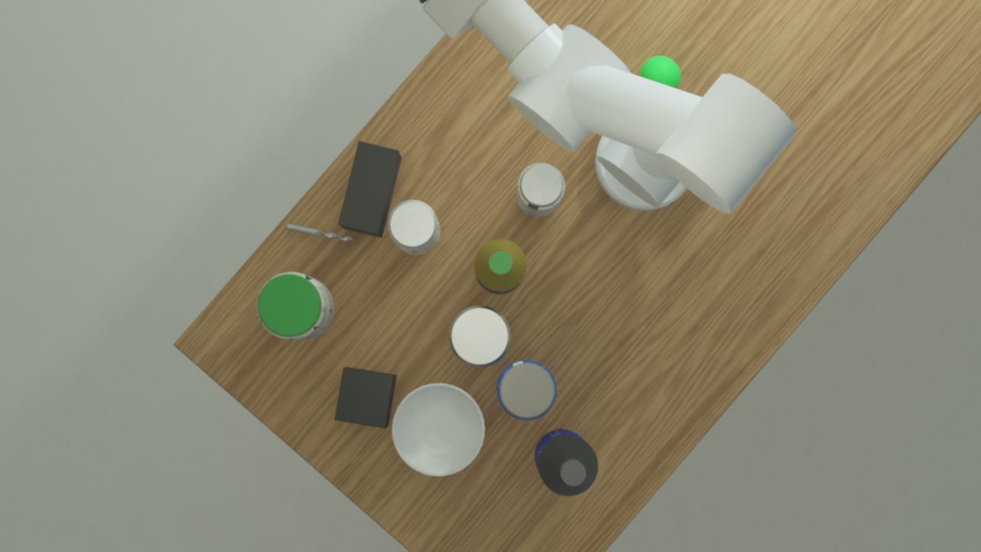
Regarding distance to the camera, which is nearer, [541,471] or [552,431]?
[541,471]

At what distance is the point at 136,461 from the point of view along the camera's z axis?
2.75 meters

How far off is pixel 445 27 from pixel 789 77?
1.804ft

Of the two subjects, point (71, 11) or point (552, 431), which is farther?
point (71, 11)

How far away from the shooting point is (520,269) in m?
2.01

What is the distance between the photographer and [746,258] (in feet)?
7.03

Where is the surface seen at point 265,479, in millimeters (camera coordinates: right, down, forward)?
(-404, 366, 2748)

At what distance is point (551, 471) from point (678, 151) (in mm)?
476

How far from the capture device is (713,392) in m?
2.13

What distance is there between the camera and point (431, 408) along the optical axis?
212.9cm

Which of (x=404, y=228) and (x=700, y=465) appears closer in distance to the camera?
(x=404, y=228)

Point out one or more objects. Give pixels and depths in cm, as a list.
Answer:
- bowl [438,429]: 212.8 cm

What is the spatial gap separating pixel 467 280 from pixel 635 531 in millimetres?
807

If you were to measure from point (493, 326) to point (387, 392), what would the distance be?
172 millimetres

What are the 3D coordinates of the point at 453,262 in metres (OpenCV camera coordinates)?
(-0.052, -0.019, 2.144)

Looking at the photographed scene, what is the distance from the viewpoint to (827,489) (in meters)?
2.75

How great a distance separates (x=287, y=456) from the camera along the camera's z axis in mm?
2750

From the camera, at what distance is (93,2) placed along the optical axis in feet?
9.16
